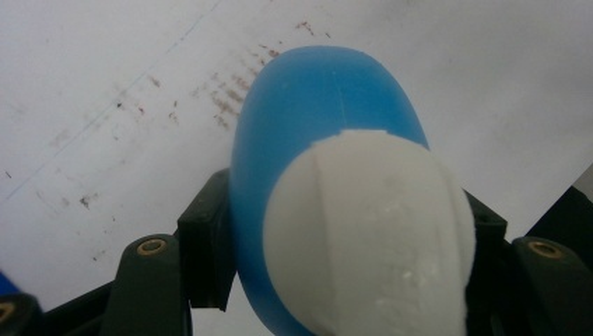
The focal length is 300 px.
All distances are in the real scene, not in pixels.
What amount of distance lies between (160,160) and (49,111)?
90mm

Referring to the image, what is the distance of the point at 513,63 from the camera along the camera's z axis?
0.806 feet

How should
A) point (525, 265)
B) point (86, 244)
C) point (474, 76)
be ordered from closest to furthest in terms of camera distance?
point (525, 265) → point (86, 244) → point (474, 76)

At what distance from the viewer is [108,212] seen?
0.224 m

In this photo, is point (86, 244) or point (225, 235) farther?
point (86, 244)

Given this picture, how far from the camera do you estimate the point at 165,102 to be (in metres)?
0.229

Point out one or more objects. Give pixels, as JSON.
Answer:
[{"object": "white cap", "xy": [371, 231]}, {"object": "blue bottle", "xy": [308, 126]}]

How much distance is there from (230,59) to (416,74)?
0.147 meters

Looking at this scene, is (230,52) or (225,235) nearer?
(225,235)

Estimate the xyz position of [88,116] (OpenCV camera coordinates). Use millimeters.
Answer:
(-156, -39, 226)

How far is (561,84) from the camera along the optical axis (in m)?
0.247

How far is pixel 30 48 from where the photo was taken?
0.226 metres

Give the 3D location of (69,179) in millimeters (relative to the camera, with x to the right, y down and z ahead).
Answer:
(-169, 8, 224)

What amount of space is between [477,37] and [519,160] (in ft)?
0.346

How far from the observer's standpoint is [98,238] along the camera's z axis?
22.4 cm

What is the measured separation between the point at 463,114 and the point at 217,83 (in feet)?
0.643

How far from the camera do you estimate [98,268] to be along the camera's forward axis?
223mm

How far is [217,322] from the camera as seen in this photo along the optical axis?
0.227m
